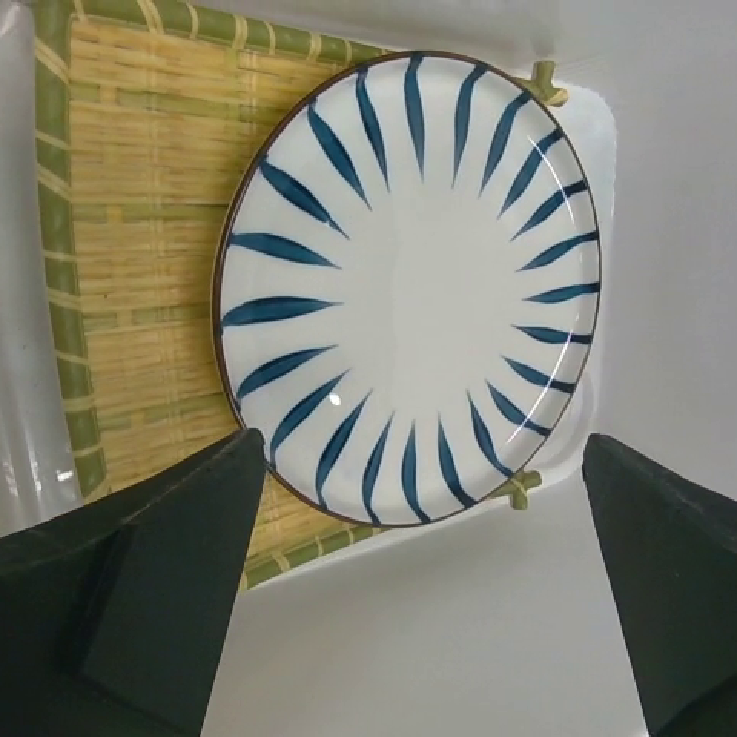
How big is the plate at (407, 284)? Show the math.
Actual span ≈ 19.6 cm
Edges: (360, 520), (453, 55)
Span in the image = √((453 − 360)² + (520 − 55)²) = 474 px
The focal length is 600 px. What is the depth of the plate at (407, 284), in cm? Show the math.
Distance = focal length × actual span ÷ span in the image = 600 × 19.6 ÷ 474 = 24.8 cm
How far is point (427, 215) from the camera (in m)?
0.257
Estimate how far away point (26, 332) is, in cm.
18.1
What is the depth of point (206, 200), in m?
0.204
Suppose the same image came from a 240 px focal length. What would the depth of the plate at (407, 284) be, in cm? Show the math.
Distance = focal length × actual span ÷ span in the image = 240 × 19.6 ÷ 474 = 9.9 cm
